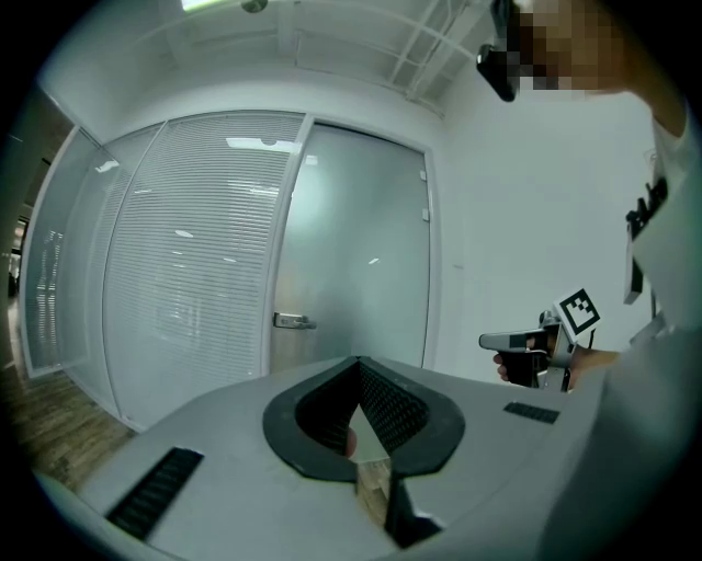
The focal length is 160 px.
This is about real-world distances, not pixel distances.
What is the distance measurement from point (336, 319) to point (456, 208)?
1.087 metres

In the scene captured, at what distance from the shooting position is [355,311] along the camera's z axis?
2.772ft

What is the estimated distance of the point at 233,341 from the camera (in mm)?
654

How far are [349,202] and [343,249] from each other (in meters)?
0.273

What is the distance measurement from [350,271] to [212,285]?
681mm

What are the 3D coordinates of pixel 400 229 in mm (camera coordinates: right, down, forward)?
(293, -287, 933)

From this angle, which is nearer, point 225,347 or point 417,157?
point 225,347

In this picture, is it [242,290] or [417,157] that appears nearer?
[242,290]

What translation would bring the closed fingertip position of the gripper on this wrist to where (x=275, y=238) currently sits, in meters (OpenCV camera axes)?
(-0.358, -0.239, 0.610)

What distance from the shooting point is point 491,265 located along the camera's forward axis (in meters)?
0.758

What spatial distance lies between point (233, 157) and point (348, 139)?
0.701m

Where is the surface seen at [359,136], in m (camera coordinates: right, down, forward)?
(0.053, -0.949, 0.906)

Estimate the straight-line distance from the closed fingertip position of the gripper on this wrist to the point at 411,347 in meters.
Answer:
0.952

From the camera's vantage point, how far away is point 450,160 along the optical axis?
3.393 ft

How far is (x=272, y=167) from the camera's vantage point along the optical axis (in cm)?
72.8

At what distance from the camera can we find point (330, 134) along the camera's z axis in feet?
2.816

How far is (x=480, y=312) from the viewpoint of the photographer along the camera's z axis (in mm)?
791

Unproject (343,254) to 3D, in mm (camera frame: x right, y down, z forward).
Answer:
(-38, -121, 845)

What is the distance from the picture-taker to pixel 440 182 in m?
0.984

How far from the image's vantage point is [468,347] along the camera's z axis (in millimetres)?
818

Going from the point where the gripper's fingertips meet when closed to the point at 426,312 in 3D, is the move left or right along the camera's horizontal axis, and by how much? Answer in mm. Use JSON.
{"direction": "right", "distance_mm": 448}

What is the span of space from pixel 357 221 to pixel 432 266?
1.687 ft

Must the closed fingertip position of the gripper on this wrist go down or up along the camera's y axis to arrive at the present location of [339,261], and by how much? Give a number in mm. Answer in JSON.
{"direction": "up", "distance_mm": 139}

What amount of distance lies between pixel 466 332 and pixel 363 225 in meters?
0.882
